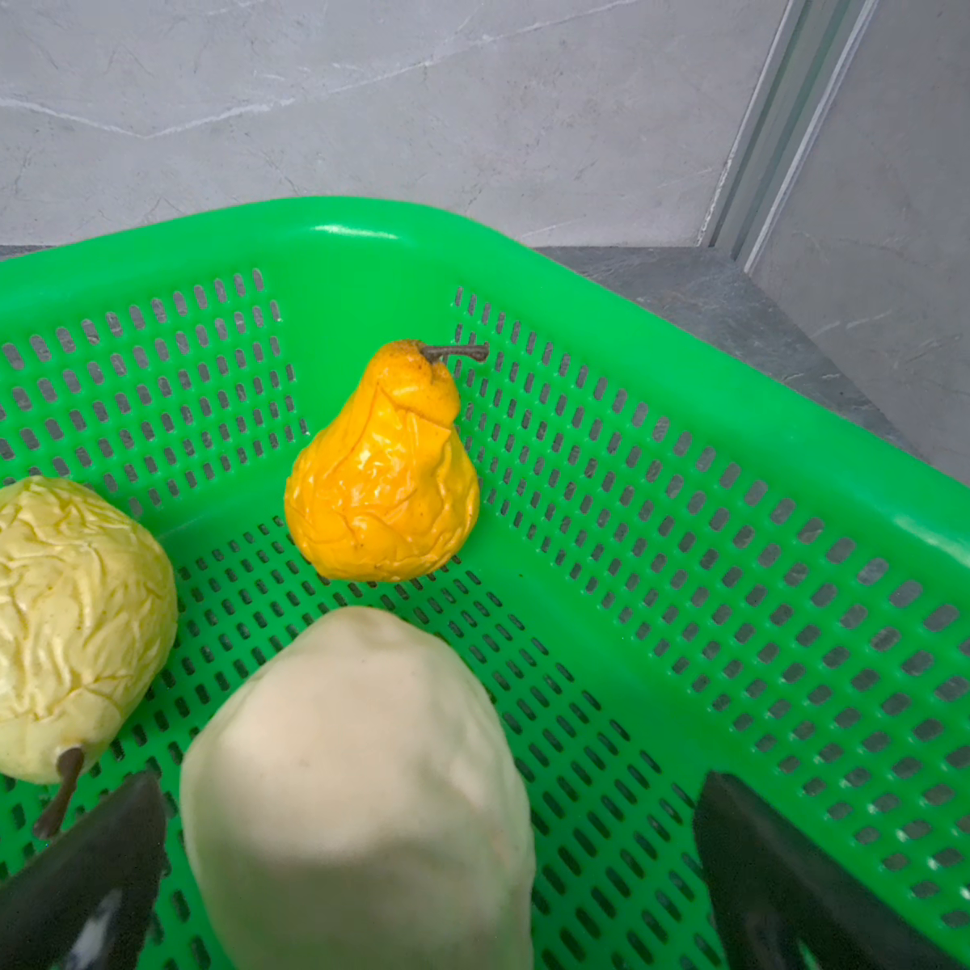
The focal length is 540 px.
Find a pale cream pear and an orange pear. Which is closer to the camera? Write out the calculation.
Pale cream pear: pixel (358, 773), depth ≈ 9.8 cm
Orange pear: pixel (382, 495), depth ≈ 17.0 cm
Depths: 9.8 < 17.0
Closer: pale cream pear
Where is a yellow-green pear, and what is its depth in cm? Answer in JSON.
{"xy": [27, 625], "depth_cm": 12.5}
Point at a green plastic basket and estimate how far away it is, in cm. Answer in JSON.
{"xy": [786, 588], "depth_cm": 14.1}
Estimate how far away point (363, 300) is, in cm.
20.5
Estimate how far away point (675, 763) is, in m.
0.17
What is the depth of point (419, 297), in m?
0.20
